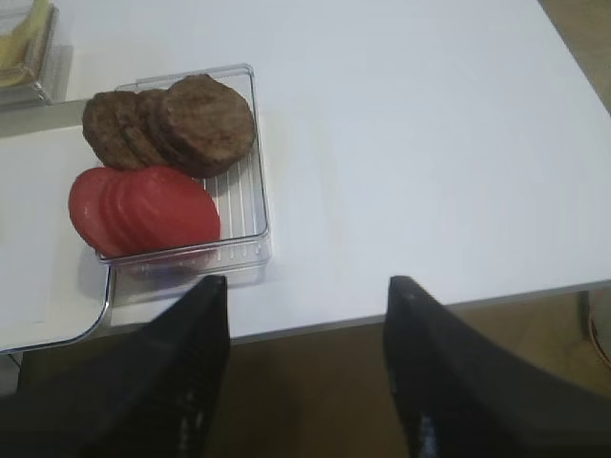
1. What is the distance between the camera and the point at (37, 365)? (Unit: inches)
46.2 inches
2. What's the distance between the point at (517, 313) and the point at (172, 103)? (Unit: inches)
39.8 inches
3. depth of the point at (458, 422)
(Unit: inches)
2.7 inches
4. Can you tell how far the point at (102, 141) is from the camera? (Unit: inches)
15.3 inches
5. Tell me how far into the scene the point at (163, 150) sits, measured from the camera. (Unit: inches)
15.8 inches
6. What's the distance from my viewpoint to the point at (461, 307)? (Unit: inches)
14.5 inches
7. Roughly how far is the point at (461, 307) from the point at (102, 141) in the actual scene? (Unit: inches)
12.6 inches
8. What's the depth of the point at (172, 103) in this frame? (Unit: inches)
15.8 inches
